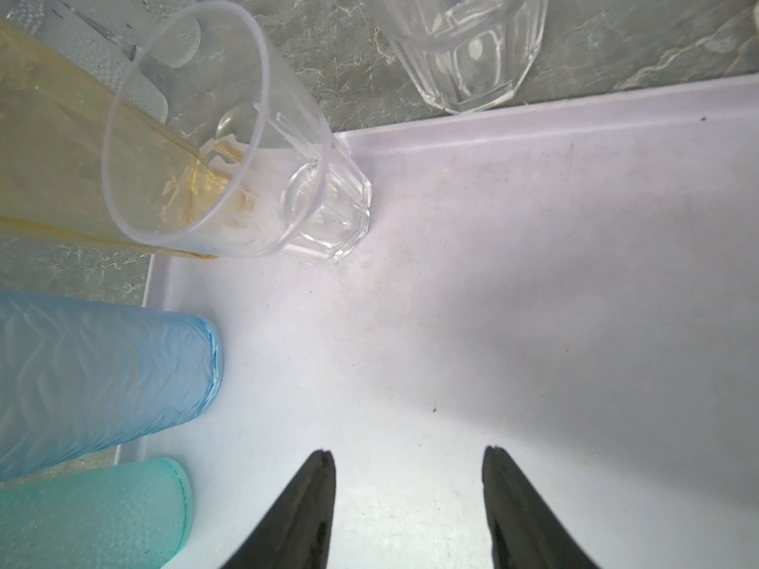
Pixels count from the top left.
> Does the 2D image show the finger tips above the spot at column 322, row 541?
Yep.
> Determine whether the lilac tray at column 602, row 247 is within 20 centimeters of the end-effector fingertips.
Yep.
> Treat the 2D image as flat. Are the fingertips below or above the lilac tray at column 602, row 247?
Below.
